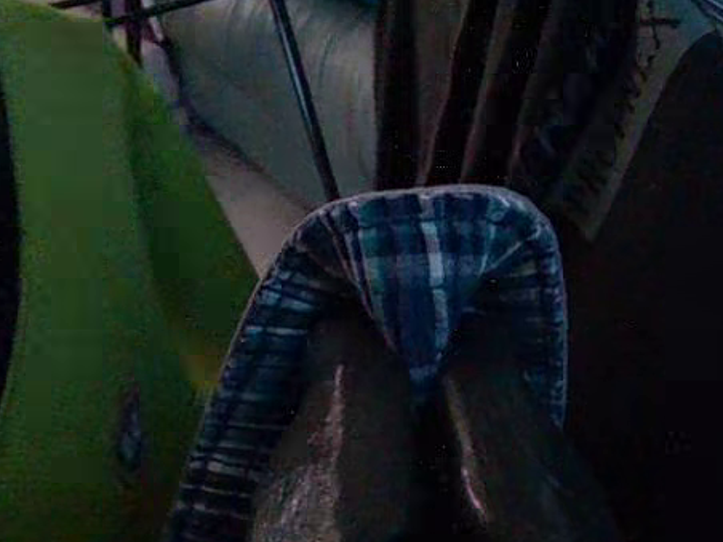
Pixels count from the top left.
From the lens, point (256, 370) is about 10 centimeters away.
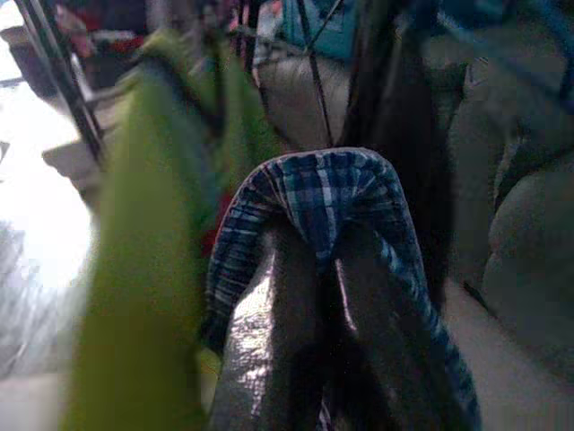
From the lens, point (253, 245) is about 10 centimeters away.
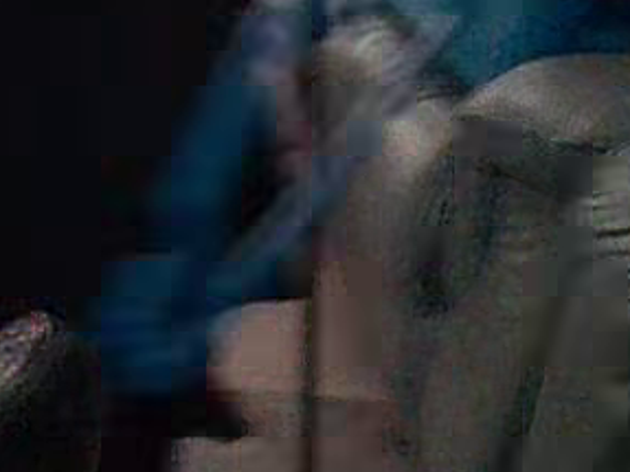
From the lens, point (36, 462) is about 8 centimeters away.
